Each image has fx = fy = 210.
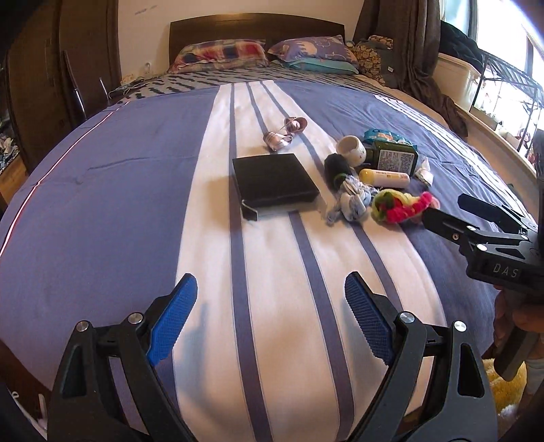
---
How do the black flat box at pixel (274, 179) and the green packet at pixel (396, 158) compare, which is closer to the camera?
Of the black flat box at pixel (274, 179) and the green packet at pixel (396, 158), the one in front from the camera's view is the black flat box.
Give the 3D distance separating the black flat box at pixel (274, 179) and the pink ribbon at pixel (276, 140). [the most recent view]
A straight line from the black flat box at pixel (274, 179) to the pink ribbon at pixel (276, 140) would be 3.6 inches long.
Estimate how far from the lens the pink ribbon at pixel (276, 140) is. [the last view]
The estimated depth of the pink ribbon at pixel (276, 140) from the camera is 10.2 inches.
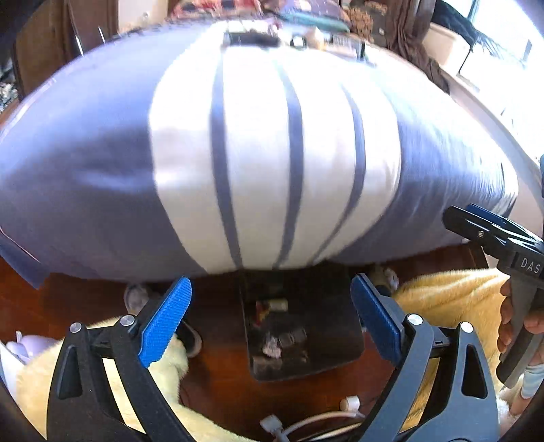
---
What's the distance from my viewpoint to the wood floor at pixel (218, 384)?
The distance between the lens and the wood floor at pixel (218, 384) is 15.2 inches.
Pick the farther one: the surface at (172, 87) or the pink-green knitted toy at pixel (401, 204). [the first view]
Between the surface at (172, 87) and the pink-green knitted toy at pixel (401, 204), the one lying at greater depth is the surface at (172, 87).
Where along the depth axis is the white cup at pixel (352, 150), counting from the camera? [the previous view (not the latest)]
The distance between the lens and the white cup at pixel (352, 150) is 9.1 inches.
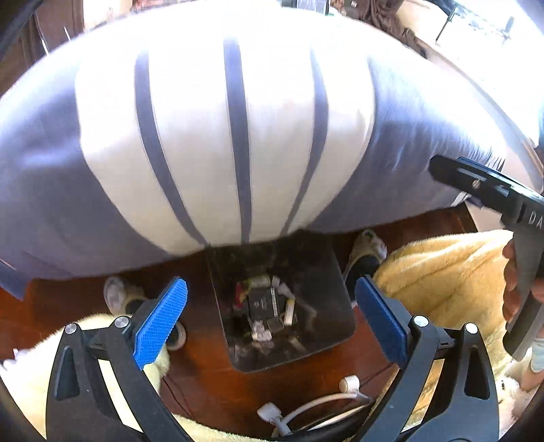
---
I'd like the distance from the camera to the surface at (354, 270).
Measured from the camera, the surface at (354, 270) is 20.1 inches away.
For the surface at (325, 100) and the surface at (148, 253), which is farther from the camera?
In this photo, of the surface at (325, 100) and the surface at (148, 253), the more distant one is the surface at (148, 253).
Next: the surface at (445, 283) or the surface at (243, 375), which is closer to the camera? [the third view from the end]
The nearer to the camera, of the surface at (445, 283) and the surface at (243, 375), is the surface at (243, 375).
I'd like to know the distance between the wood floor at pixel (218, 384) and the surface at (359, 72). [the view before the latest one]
distance from the wood floor at pixel (218, 384) to the surface at (359, 72) is roughly 25.8 inches
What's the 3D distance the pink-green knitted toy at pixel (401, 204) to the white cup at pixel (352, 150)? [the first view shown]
The segment joining the pink-green knitted toy at pixel (401, 204) and the white cup at pixel (352, 150) has a length of 3.8 inches.
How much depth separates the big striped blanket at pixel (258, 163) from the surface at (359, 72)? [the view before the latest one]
Measured from the camera, the surface at (359, 72) sits behind the big striped blanket at pixel (258, 163) by 1.6 inches.
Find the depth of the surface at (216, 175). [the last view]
The surface at (216, 175) appears at a camera distance of 5.4 inches.
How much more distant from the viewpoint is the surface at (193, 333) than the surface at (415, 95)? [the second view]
The range offset of the surface at (193, 333) beyond the surface at (415, 95) is 9.2 inches.
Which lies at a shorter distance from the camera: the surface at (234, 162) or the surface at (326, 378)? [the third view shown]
Of the surface at (234, 162) and the surface at (326, 378), the camera is closer to the surface at (234, 162).
